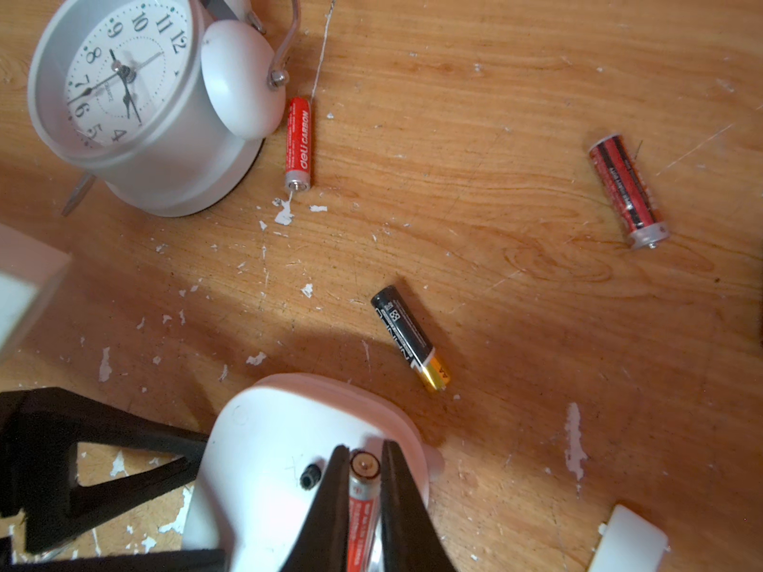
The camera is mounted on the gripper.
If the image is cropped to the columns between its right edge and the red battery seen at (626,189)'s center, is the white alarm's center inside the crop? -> no
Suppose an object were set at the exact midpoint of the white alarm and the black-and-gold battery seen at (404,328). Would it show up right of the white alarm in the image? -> yes
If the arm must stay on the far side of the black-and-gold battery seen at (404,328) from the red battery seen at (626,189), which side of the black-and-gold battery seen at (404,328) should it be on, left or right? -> left
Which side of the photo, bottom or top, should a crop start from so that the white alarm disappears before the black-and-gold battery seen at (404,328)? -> top
